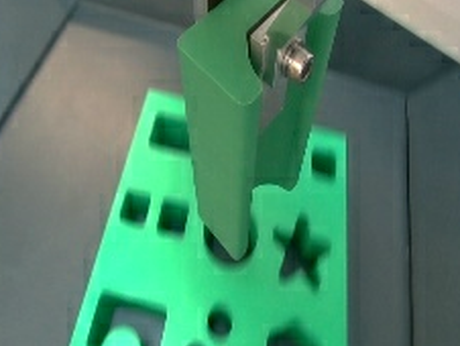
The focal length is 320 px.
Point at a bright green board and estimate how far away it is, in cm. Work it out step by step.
Pixel: (155, 257)
Edges: (103, 238), (345, 293)
Apparent size = √((345 − 103)² + (293 − 238)²) = 248 px
True size ≈ 22.8 cm
Distance = focal length × true size / apparent size = 320 × 22.8 / 248 = 29.4 cm
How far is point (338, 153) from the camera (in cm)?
34.5
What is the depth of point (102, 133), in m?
0.406
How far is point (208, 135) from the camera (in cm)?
13.3
